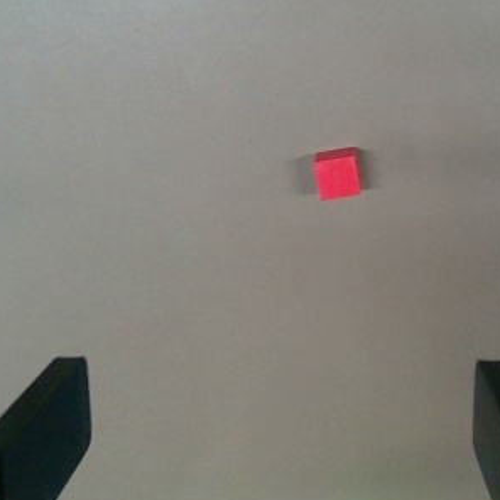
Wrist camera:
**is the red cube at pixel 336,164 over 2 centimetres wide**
Yes.

